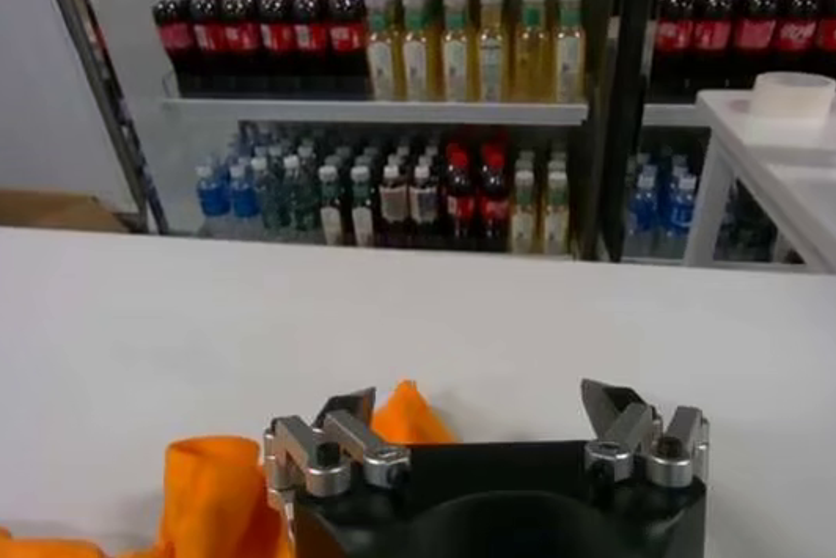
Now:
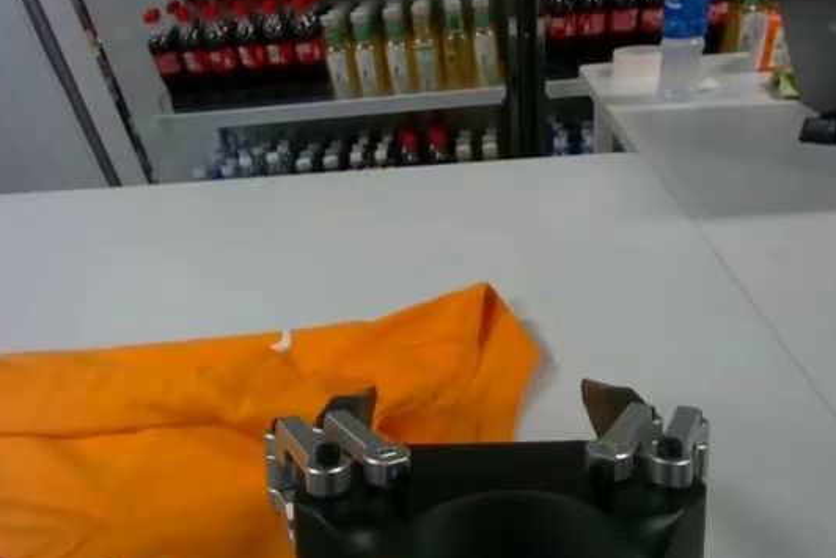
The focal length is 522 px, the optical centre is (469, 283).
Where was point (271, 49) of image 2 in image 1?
[299, 30]
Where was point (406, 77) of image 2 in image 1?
[463, 81]
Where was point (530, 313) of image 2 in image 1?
out of view
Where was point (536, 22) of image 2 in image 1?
[643, 27]
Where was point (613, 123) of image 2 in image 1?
[783, 196]
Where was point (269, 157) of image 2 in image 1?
[288, 161]
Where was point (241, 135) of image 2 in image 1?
[260, 127]
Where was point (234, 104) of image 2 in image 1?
[251, 94]
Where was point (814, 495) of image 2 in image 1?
out of view
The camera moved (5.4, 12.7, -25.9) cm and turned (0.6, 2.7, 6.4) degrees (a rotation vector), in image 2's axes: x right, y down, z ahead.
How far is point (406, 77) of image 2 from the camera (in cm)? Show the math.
In image 1: (463, 81)
Lens distortion: small
With the camera's turn undone = (463, 81) rotated by (-0.6, -2.7, -6.4) degrees = (416, 90)
Parallax in y = 90 - 77 = 13 px
Pixels from centre = 90 - 283 = -193 px
Depth = (focal length * move down - pixels from centre * move ahead) / parallax = (522 * 12.7 - (-193) * (-25.9)) / 13 = (6629.4 - 4998.7) / 13 = 1630.7 / 13 = 125.4 cm
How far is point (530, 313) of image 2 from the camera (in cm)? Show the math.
In image 1: out of view, so can't triangulate
Estimated depth ~ 37.1 cm
